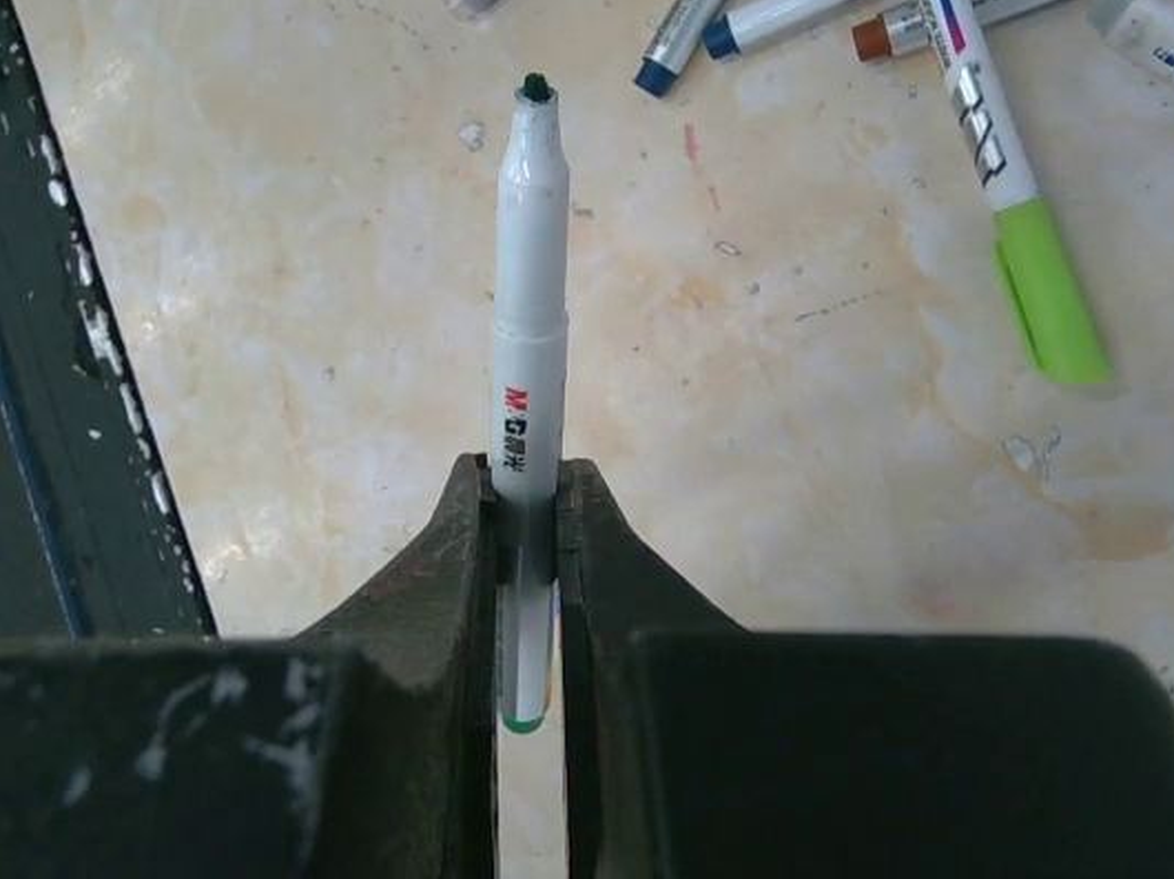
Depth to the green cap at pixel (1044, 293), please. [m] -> About 0.188 meters
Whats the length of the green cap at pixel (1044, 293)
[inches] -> About 1.6 inches
